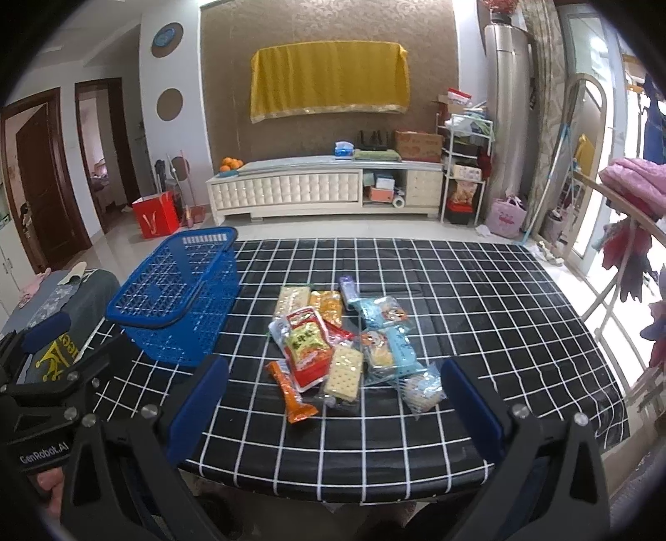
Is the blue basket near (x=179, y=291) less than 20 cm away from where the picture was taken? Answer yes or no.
No.
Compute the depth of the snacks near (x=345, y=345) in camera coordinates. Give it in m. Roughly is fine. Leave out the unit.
0.37
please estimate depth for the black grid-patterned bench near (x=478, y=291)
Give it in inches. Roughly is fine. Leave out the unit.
19
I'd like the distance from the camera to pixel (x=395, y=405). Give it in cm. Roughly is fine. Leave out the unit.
31
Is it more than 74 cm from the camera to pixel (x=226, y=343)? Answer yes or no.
No.
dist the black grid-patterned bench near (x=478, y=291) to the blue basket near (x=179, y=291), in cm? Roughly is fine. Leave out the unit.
65
